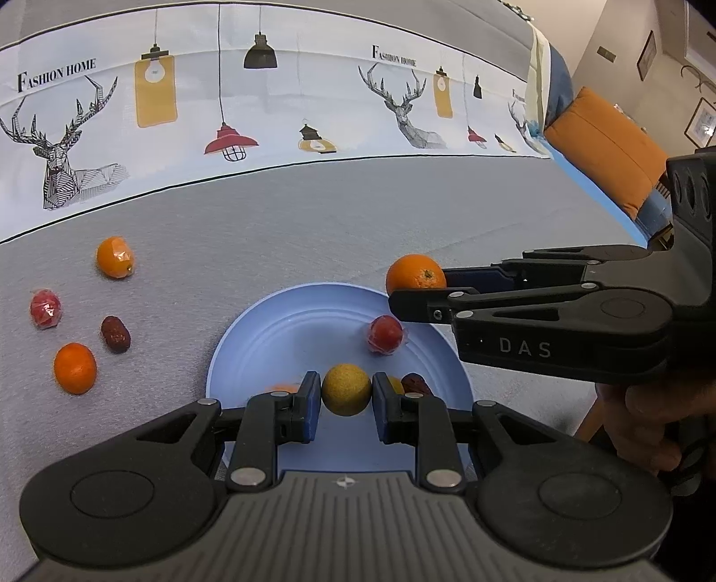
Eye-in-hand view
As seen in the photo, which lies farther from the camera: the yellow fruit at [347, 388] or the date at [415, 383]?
date
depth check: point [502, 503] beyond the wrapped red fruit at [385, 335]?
no
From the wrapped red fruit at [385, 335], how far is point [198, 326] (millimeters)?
151
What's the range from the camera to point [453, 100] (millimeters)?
683
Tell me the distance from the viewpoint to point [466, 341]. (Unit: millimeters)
127
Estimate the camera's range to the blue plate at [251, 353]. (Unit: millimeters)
238
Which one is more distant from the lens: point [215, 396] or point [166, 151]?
point [166, 151]
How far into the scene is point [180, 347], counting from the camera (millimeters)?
234
